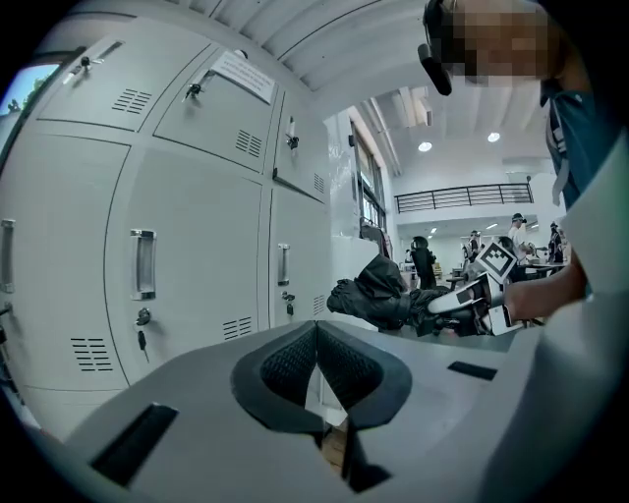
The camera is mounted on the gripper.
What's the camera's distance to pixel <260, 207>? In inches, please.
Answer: 13.7 in
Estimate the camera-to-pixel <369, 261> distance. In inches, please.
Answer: 32.8 in
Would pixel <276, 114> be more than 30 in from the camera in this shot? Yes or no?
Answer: no
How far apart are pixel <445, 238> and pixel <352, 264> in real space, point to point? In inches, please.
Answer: 285.5 in
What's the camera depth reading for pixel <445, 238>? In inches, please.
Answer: 205.9 in
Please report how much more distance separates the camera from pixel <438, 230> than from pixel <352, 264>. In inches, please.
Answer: 185.4 in
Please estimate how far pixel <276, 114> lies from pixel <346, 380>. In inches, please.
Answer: 24.6 in
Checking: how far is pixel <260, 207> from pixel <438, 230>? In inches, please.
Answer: 296.7 in
